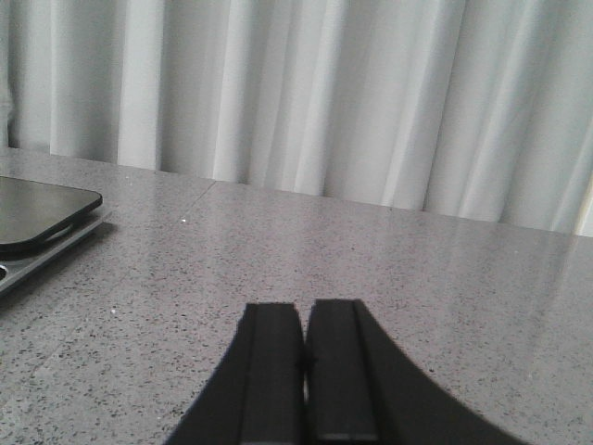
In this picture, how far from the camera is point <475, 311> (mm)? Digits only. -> 419
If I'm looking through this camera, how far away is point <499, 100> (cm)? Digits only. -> 66.6
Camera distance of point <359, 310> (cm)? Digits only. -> 10.1
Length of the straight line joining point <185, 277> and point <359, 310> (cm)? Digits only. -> 31.1
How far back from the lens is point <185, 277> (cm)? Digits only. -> 39.1
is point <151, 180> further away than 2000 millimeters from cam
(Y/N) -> N
